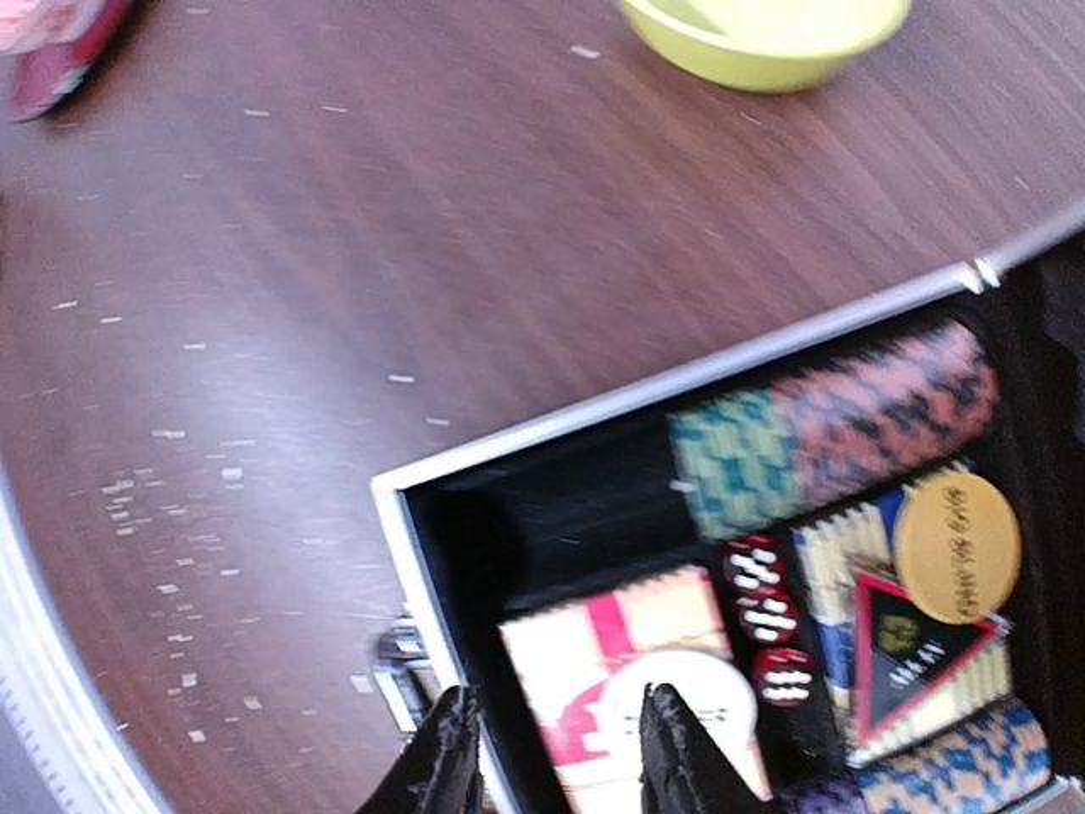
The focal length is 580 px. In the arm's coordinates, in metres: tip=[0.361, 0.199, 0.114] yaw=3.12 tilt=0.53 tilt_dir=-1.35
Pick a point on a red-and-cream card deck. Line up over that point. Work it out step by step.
Red-and-cream card deck: at (592, 653)
Where the gripper would land: (594, 605)
Offset right in the picture ≈ -0.001 m
Offset up in the picture ≈ -0.016 m
Picture right, in the arm's axes = (cos(yaw), sin(yaw)) = (cos(3.12), sin(3.12)) = (-1.000, 0.022)
Picture up, in the arm's axes = (-sin(yaw), cos(yaw)) = (-0.022, -1.000)
Move = offset right * picture right + offset up * picture up = -0.001 * (-1.000, 0.022) + (-0.016) * (-0.022, -1.000) = (0.001, 0.016) m
Goal = tip + move = (0.361, 0.199) + (0.001, 0.016) = (0.362, 0.215) m
Length of the move = sqrt(0.001^2 + 0.016^2) = 0.016 m
Lined up before moving (within 0.02 m)? 0.016 < 0.02, so yes
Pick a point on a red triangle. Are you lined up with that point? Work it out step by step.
Red triangle: at (916, 641)
Where the gripper would land: (594, 605)
Offset right in the picture ≈ 0.100 m
Offset up in the picture ≈ -0.015 m
Picture right, in the arm's axes = (cos(yaw), sin(yaw)) = (cos(3.12), sin(3.12)) = (-1.000, 0.022)
Picture up, in the arm's axes = (-sin(yaw), cos(yaw)) = (-0.022, -1.000)
Move = offset right * picture right + offset up * picture up = 0.100 * (-1.000, 0.022) + (-0.015) * (-0.022, -1.000) = (-0.100, 0.017) m
Goal = tip + move = (0.361, 0.199) + (-0.100, 0.017) = (0.261, 0.216) m
Length of the move = sqrt((-0.100)^2 + 0.017^2) = 0.101 m
Lined up (within 0.02 m)? 0.101 >= 0.02, so no
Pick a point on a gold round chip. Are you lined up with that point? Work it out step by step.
Gold round chip: at (958, 545)
Where the gripper would land: (594, 605)
Offset right in the picture ≈ 0.114 m
Offset up in the picture ≈ 0.014 m
Picture right, in the arm's axes = (cos(yaw), sin(yaw)) = (cos(3.12), sin(3.12)) = (-1.000, 0.022)
Picture up, in the arm's axes = (-sin(yaw), cos(yaw)) = (-0.022, -1.000)
Move = offset right * picture right + offset up * picture up = 0.114 * (-1.000, 0.022) + 0.014 * (-0.022, -1.000) = (-0.114, -0.011) m
Goal = tip + move = (0.361, 0.199) + (-0.114, -0.011) = (0.247, 0.188) m
Length of the move = sqrt((-0.114)^2 + (-0.011)^2) = 0.115 m
Lined up (within 0.02 m)? 0.115 >= 0.02, so no
